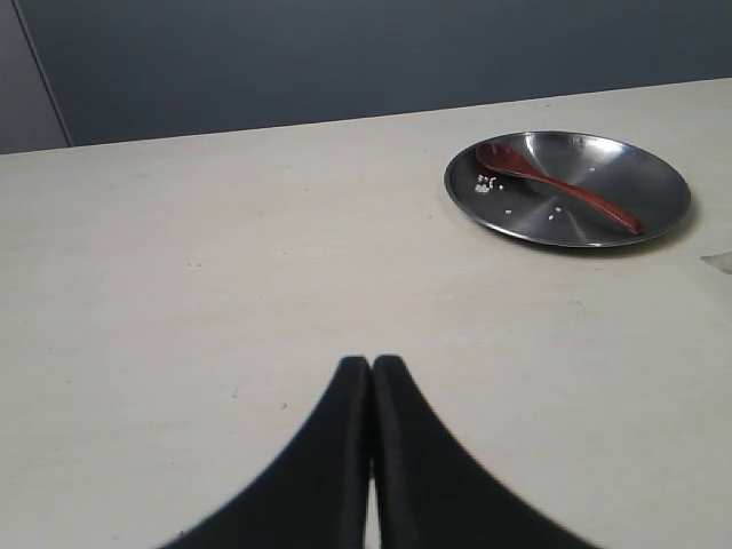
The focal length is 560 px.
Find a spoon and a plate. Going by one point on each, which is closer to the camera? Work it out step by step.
Spoon: at (496, 157), depth ~ 52.8 cm
Plate: at (522, 208), depth ~ 47.3 cm
Depths: 47.3 < 52.8
Closer to the camera: plate
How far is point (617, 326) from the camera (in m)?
0.361
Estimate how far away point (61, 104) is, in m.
0.792
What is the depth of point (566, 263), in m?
0.416
